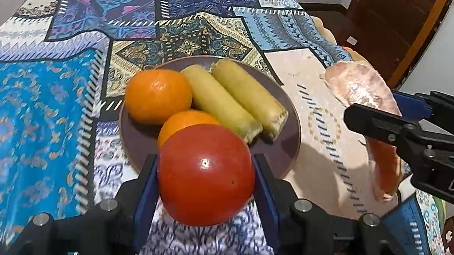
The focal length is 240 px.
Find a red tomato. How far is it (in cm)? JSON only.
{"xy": [205, 168], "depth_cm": 9.4}
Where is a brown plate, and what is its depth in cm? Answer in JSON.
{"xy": [139, 139], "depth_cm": 23.0}
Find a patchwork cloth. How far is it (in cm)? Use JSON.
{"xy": [23, 137], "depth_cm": 20.1}
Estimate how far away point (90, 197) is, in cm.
18.5
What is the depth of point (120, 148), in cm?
22.6
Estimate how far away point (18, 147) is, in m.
0.19
